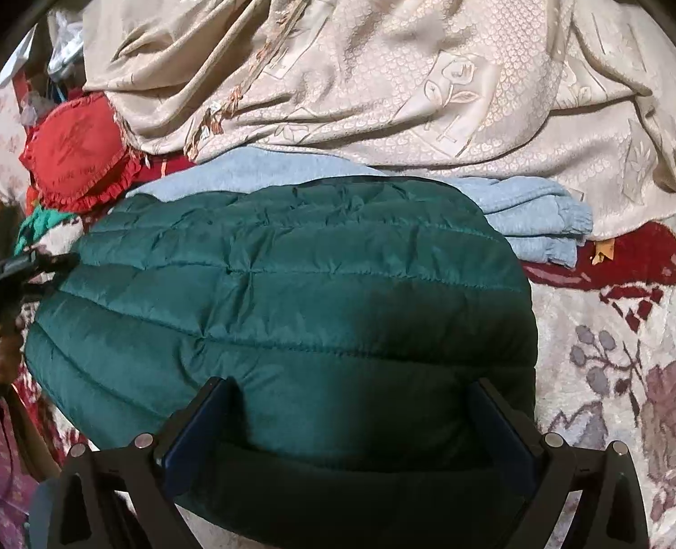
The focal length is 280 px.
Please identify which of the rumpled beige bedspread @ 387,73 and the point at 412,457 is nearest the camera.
The point at 412,457
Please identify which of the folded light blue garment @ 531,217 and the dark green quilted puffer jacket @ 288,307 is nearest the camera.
The dark green quilted puffer jacket
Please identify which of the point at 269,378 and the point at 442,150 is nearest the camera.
The point at 269,378
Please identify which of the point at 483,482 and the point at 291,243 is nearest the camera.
The point at 483,482
